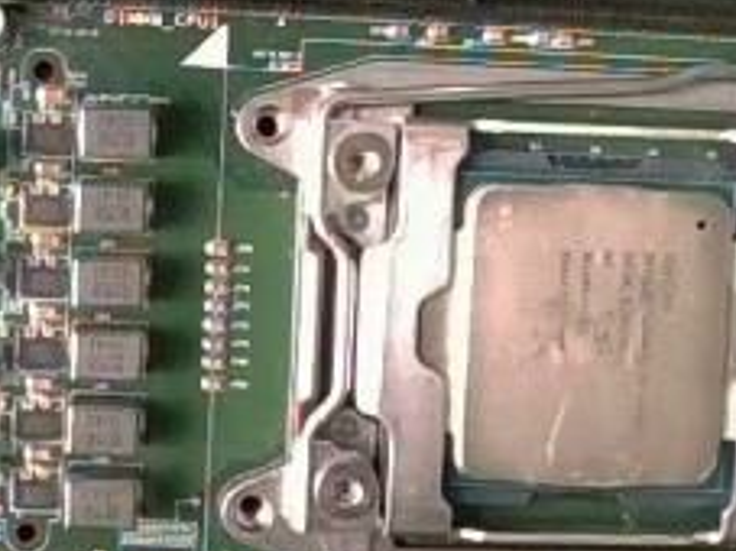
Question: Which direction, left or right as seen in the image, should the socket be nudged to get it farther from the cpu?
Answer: left

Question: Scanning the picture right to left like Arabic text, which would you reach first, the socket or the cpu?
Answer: the cpu

